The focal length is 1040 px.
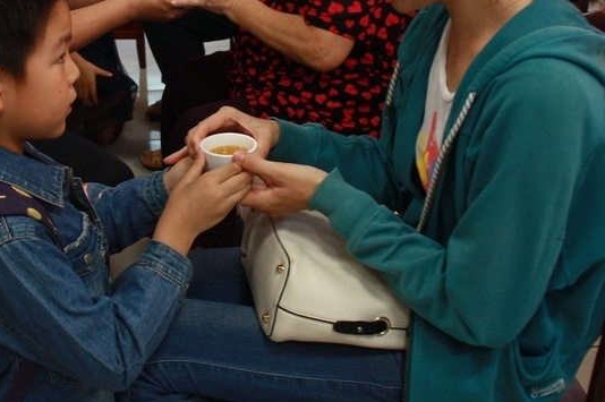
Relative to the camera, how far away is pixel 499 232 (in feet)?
4.52

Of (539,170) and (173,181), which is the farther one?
(173,181)

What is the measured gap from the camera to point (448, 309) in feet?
4.77

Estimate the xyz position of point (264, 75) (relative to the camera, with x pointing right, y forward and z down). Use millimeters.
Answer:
(-85, 2326, -282)

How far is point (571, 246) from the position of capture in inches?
57.7

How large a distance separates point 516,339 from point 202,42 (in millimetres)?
2108

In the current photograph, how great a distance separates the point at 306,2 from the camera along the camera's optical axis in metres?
2.17

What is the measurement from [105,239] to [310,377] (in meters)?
0.44

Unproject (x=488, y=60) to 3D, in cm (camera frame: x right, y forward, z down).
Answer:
(25, 145, -19)

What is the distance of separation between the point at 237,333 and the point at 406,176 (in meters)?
0.39

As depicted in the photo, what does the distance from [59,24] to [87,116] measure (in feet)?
4.47

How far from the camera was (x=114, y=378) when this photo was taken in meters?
1.50

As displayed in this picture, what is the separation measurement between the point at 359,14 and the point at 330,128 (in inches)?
10.7

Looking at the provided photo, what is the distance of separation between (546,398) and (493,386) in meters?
0.10

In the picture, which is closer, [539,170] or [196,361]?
[539,170]

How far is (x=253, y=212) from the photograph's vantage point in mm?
1757

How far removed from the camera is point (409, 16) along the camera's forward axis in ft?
7.10

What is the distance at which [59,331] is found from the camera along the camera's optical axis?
144 cm

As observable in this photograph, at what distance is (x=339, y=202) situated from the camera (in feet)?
5.02

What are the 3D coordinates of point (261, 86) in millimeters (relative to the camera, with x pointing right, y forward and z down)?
(-93, 2339, -258)
